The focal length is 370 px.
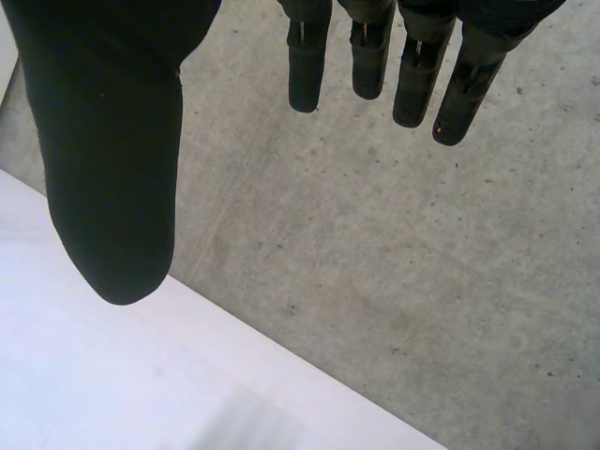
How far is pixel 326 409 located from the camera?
0.594m

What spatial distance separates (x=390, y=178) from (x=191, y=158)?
1.266ft

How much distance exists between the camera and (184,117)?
28.76 inches

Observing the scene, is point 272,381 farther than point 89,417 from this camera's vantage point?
Yes

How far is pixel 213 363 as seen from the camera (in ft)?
1.830

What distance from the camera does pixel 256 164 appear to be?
705mm

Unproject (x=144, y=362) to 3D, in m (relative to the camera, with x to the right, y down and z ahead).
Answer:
(-0.201, 0.186, 0.486)

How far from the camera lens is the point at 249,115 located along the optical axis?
0.701 m

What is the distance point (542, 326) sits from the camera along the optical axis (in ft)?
2.011

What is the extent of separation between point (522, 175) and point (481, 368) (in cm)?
33.8

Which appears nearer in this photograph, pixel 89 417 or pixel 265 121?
pixel 89 417

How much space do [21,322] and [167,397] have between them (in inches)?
8.09

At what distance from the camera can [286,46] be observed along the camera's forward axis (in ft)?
2.224

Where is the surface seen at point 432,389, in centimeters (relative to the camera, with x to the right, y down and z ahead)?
(24.4, 30.1, 65.9)

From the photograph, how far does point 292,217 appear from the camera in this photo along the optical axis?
695mm

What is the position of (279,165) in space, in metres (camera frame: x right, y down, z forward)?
(-0.032, -0.106, 0.695)

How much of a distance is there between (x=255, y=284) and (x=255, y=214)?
13.7cm

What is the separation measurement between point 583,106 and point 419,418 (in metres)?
0.594

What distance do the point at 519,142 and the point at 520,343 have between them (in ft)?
1.107

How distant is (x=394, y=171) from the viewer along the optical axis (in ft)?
2.129

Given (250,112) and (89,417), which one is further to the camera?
(250,112)
